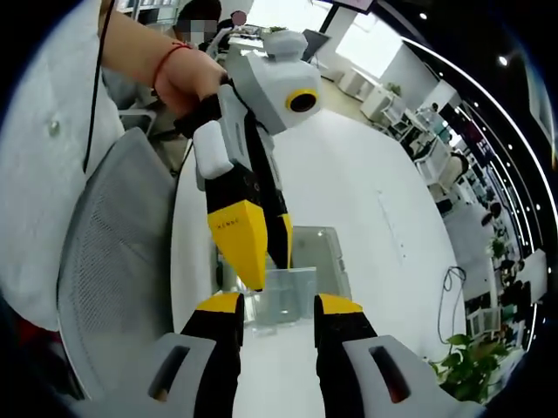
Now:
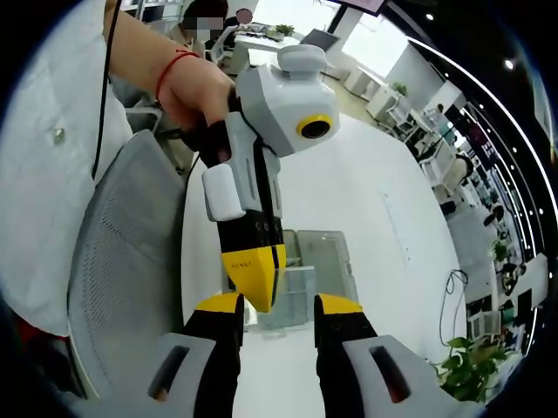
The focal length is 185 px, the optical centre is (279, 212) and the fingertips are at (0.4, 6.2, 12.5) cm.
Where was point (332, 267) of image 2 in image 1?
[325, 264]
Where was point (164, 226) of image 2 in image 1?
[155, 226]
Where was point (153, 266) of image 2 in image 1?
[144, 265]
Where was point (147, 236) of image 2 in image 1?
[138, 234]
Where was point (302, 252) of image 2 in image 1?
[293, 249]
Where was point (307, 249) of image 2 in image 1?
[297, 245]
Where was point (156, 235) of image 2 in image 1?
[147, 234]
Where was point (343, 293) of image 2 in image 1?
[336, 290]
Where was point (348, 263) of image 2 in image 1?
[340, 259]
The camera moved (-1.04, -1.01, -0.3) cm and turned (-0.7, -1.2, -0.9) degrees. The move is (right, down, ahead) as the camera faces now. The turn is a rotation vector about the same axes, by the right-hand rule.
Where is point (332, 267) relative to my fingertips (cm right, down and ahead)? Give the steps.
Same point in image 1: (325, 264)
Lens distortion: small
Corrected for the turn = (325, 264) rotated by (0.7, 1.2, 0.9) degrees = (328, 263)
Shift in x = 328 − 332 = -4 px, too small to triangulate
Depth by eye ≈ 33.0 cm
Right of the camera ≈ 10.1 cm
Down from the camera ≈ 10.5 cm
Offset = (right, down, depth) − fingertips = (10.1, 10.5, 33.0) − (0.4, 6.2, 12.5) = (9.7, 4.3, 20.5) cm
Between the fingers? no
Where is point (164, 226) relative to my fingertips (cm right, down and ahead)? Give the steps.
Same point in image 1: (155, 226)
Lens distortion: too large to triangulate
Depth by eye ≈ 27.2 cm
Right of the camera ≈ -19.8 cm
Down from the camera ≈ 2.4 cm
Offset = (right, down, depth) − fingertips = (-19.8, 2.4, 27.2) − (0.4, 6.2, 12.5) = (-20.2, -3.8, 14.7) cm
Between the fingers? no
